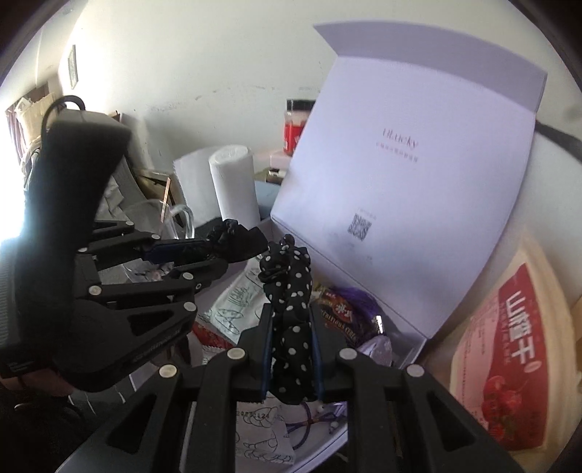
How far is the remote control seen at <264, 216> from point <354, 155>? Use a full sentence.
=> This photo doesn't show any remote control.
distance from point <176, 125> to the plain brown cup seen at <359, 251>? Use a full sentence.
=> I can't see the plain brown cup here.
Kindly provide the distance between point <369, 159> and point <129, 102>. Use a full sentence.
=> From point <369, 159> to point <129, 102> it is 98.0 cm.
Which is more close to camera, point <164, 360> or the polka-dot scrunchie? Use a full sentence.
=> Of point <164, 360> and the polka-dot scrunchie, the lower depth value goes to the polka-dot scrunchie.
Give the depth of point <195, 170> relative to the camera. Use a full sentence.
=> The distance from the camera to point <195, 170> comes out to 27.7 cm.
